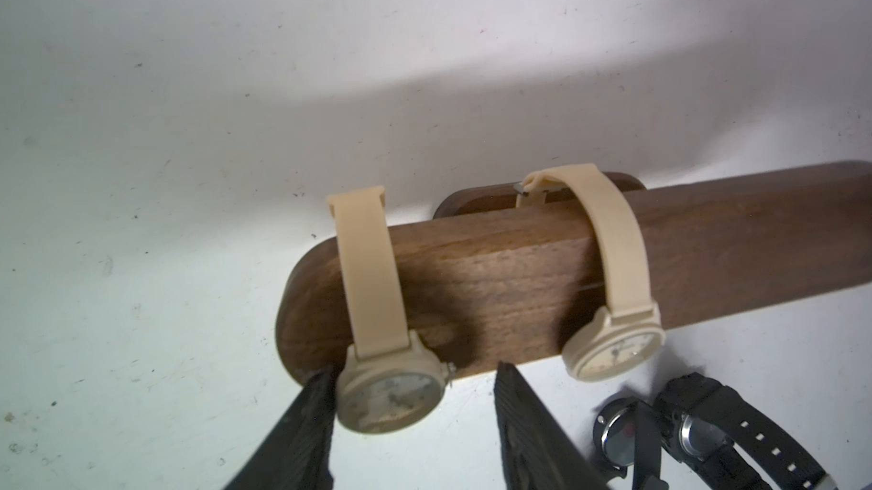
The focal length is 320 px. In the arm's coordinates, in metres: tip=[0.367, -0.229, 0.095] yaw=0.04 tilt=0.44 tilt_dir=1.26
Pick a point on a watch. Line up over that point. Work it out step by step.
Watch: pixel (389, 395)
Where the gripper would land: (419, 381)
Offset right in the image ≈ -0.009 m
Offset up in the image ≈ 0.003 m
Image right, in the arm's axes = (cos(yaw), sin(yaw)) = (cos(0.04), sin(0.04)) = (0.999, 0.040)
Image up, in the arm's axes = (-sin(yaw), cos(yaw)) = (-0.040, 0.999)
Move = offset right * image right + offset up * image up = -0.009 * (0.999, 0.040) + 0.003 * (-0.040, 0.999) = (-0.009, 0.003) m
New position = tip + move = (0.367, -0.229) + (-0.009, 0.003) = (0.358, -0.226) m
Distance to move = sqrt((-0.009)^2 + 0.003^2) = 0.009 m
Lined up already (within 0.02 m)? 0.009 < 0.02, so yes
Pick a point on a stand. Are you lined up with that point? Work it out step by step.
Stand: pixel (501, 283)
Where the gripper would land: (419, 381)
Offset right in the image ≈ 0.024 m
Offset up in the image ≈ 0.027 m
Image right, in the arm's axes = (cos(yaw), sin(yaw)) = (cos(0.04), sin(0.04)) = (0.999, 0.040)
Image up, in the arm's axes = (-sin(yaw), cos(yaw)) = (-0.040, 0.999)
Move = offset right * image right + offset up * image up = 0.024 * (0.999, 0.040) + 0.027 * (-0.040, 0.999) = (0.023, 0.028) m
New position = tip + move = (0.367, -0.229) + (0.023, 0.028) = (0.390, -0.201) m
Distance to move = sqrt(0.023^2 + 0.028^2) = 0.036 m
Lined up (within 0.02 m)? 0.036 >= 0.02, so no
